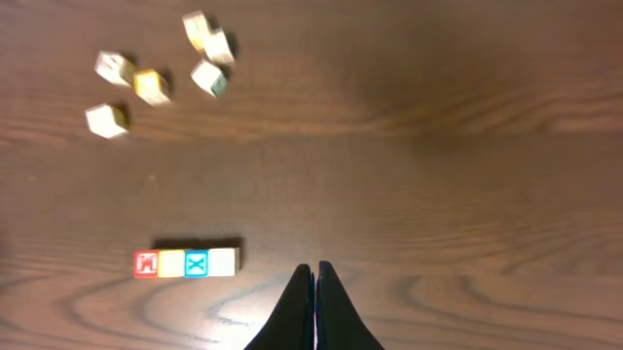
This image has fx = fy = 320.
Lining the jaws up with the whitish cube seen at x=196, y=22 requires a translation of 15.7 cm left and 8.1 cm up.
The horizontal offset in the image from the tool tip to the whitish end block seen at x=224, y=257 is 10.1 cm left.
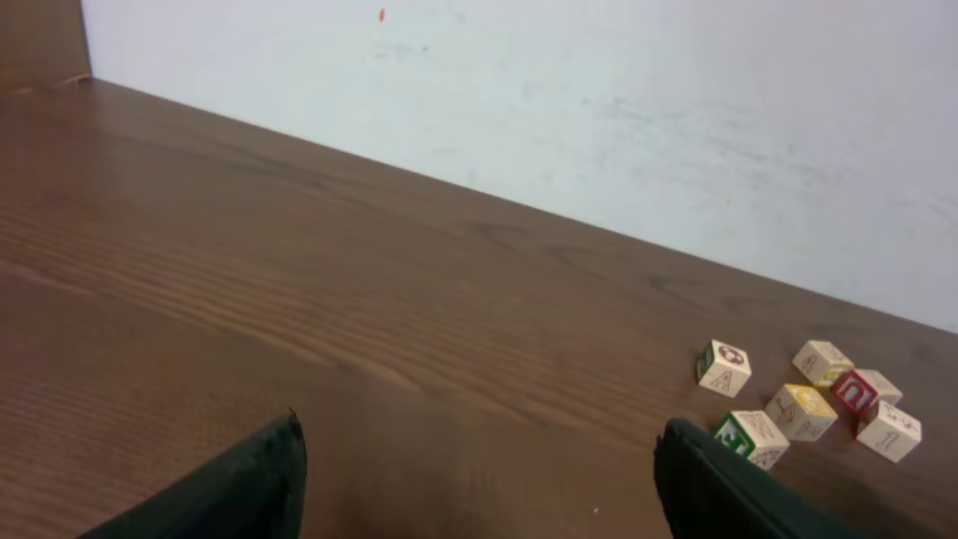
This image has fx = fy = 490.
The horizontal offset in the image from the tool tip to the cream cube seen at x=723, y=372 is 19.1 cm right.
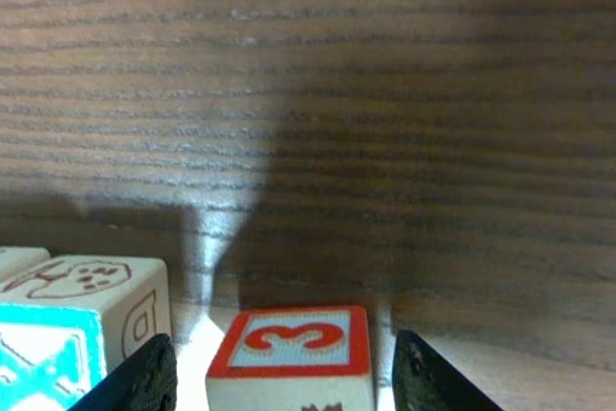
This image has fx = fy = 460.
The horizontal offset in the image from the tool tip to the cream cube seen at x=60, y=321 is 3.9 cm left.
